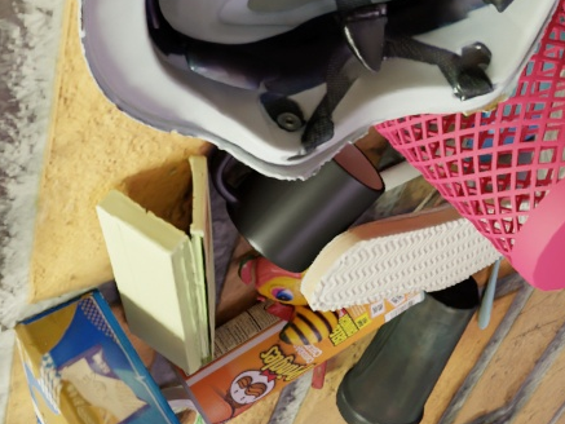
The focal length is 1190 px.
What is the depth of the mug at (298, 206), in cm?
84.4
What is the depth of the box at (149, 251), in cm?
84.8
